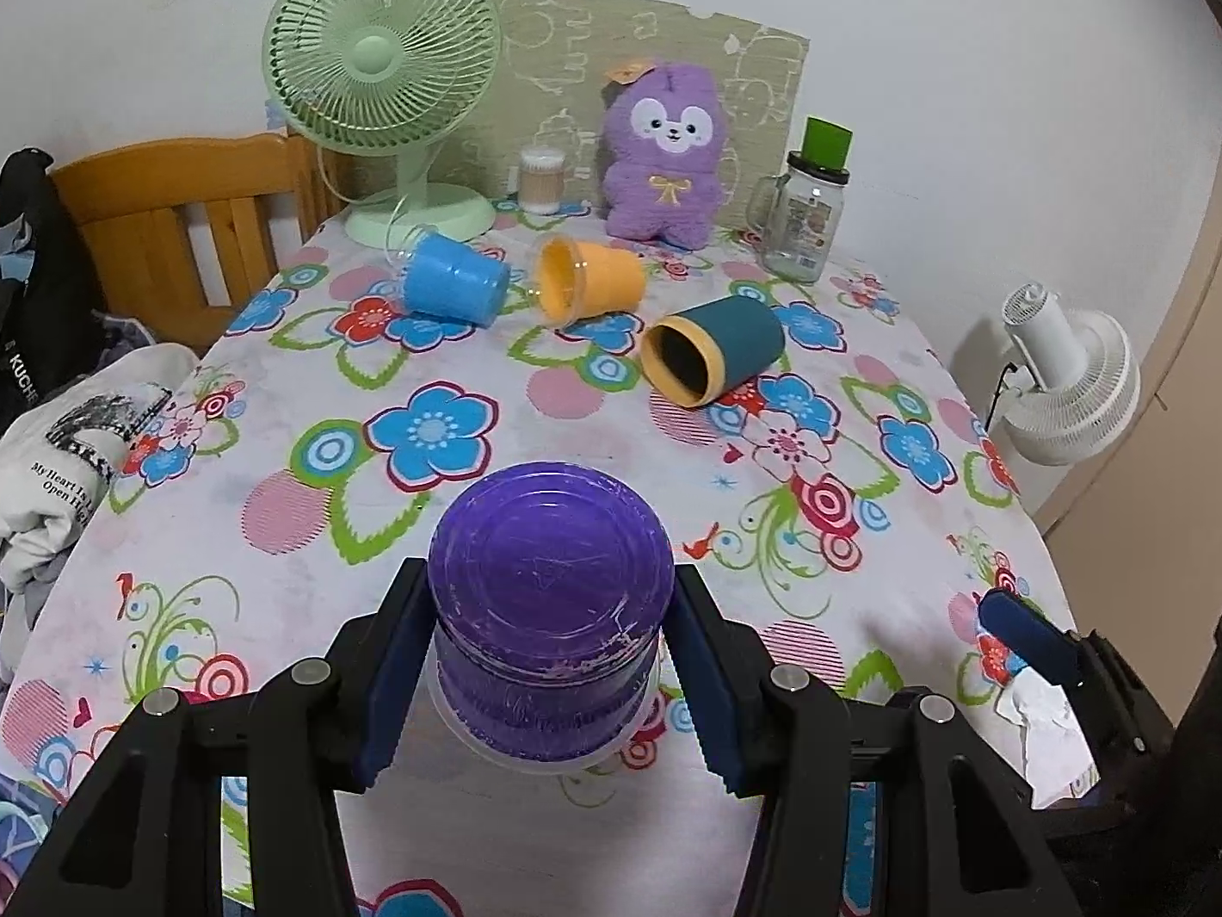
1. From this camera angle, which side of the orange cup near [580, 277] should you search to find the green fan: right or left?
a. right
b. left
b
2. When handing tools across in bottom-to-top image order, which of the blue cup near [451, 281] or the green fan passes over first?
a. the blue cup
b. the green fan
a
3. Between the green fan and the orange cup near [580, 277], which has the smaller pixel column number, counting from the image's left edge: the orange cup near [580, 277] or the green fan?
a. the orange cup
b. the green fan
b
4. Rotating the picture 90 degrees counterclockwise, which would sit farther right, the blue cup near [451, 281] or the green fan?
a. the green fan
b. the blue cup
b
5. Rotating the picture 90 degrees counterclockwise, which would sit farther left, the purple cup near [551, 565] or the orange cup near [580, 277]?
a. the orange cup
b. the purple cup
a
